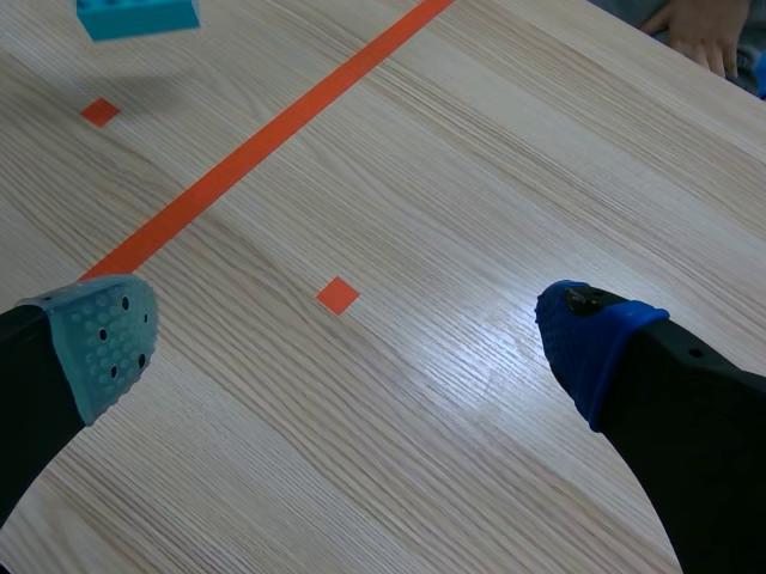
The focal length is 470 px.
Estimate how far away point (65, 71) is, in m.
0.337
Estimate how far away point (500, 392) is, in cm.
28.7
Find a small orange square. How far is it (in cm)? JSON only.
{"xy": [339, 293], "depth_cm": 29.8}
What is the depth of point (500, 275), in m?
0.319
